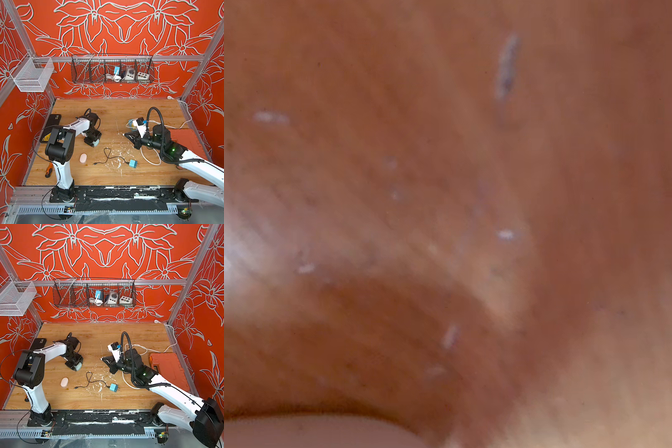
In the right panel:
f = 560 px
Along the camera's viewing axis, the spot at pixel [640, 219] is 0.08 meters out.
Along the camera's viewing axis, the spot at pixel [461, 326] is 0.09 meters out.
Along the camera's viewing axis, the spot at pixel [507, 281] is 0.08 meters out.
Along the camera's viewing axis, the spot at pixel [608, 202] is 0.08 meters out.
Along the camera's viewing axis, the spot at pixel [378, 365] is 0.09 meters out.
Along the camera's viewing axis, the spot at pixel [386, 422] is 0.09 meters out.
